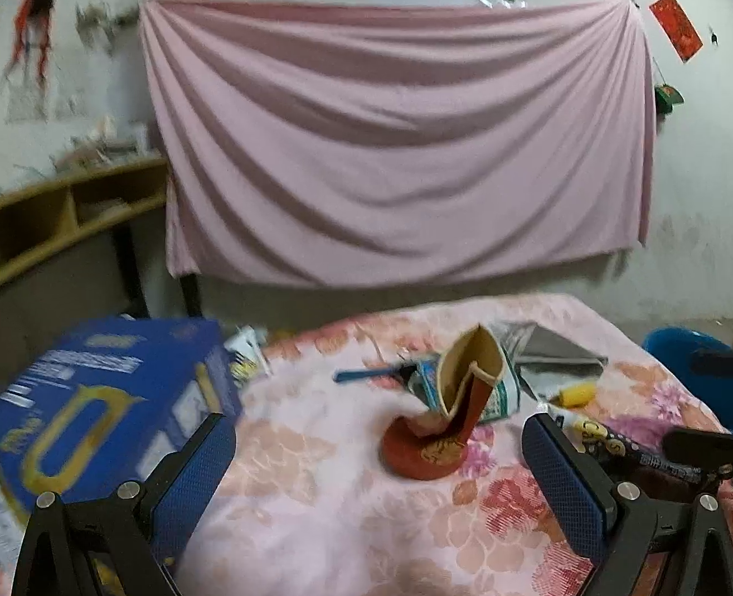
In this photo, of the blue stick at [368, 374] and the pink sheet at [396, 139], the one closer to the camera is the blue stick.
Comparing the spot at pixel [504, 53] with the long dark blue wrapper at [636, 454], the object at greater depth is the spot at pixel [504, 53].
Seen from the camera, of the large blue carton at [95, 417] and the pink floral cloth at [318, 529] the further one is the pink floral cloth.
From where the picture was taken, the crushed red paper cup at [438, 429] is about 15cm away.
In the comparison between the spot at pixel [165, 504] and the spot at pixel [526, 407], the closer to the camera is the spot at pixel [165, 504].
